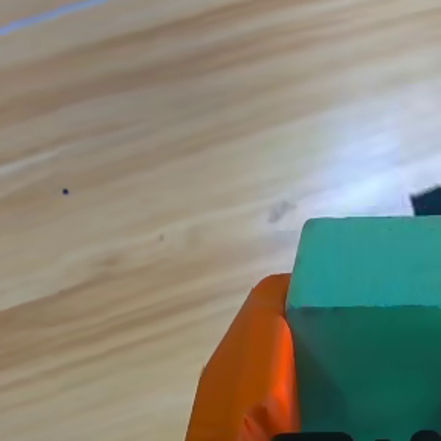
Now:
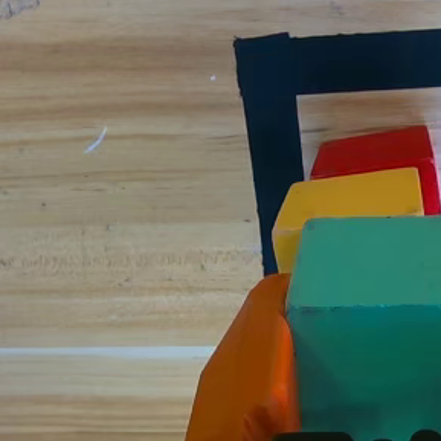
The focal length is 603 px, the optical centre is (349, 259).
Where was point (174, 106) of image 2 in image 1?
hidden
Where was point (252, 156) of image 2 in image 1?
hidden
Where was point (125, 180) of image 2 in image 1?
hidden
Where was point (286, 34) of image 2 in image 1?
[439, 186]
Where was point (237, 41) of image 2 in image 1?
[412, 197]
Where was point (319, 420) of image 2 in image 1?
moved
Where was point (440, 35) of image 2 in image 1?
out of view
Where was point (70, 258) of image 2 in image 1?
hidden
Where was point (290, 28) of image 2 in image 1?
out of view
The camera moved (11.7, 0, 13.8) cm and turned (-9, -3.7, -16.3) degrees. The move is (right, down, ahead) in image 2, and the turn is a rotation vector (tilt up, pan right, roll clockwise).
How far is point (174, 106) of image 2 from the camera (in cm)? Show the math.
Same point in image 1: hidden, so can't triangulate
Depth by eye ~ 22.3 cm
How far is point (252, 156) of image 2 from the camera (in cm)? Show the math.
Same point in image 1: hidden, so can't triangulate
Depth by eye ~ 23.0 cm
